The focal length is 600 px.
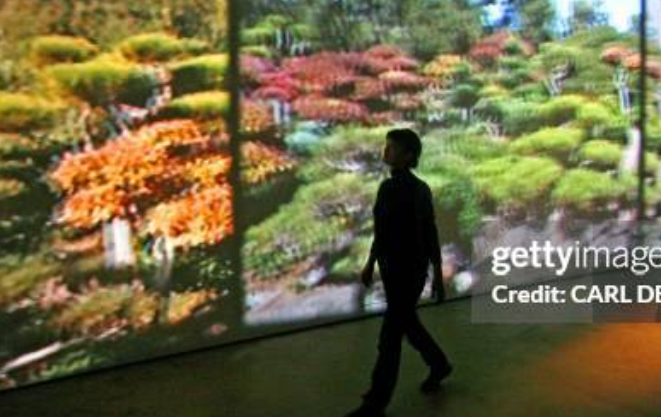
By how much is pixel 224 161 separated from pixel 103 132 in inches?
27.8

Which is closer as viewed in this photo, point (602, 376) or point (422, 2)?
point (602, 376)

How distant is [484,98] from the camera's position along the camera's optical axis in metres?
4.66

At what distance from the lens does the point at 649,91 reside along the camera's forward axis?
5.45 m

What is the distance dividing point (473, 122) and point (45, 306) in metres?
3.14

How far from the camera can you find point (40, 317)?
3421mm

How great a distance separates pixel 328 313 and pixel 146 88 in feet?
6.38

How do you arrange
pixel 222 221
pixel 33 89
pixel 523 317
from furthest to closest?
pixel 523 317
pixel 222 221
pixel 33 89

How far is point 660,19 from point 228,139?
13.9ft

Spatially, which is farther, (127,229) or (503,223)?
(503,223)

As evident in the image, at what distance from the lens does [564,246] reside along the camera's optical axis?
17.4 ft

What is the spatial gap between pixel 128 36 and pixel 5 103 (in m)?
0.71

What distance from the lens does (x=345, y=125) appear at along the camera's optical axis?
415 centimetres

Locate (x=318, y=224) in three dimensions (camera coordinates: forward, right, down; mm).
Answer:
(4161, -76, 105)

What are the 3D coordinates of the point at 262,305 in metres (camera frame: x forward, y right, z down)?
(4.04, -0.44, 0.62)

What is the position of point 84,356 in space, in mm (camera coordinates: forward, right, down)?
(3567, -1361, 814)

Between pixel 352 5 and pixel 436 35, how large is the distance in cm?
73

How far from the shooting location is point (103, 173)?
11.3 feet

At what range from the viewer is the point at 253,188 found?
12.8ft

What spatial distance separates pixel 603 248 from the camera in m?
5.49

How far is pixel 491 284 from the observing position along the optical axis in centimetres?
501

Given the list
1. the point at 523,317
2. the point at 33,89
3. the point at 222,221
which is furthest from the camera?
the point at 523,317

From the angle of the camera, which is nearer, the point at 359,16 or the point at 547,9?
the point at 359,16
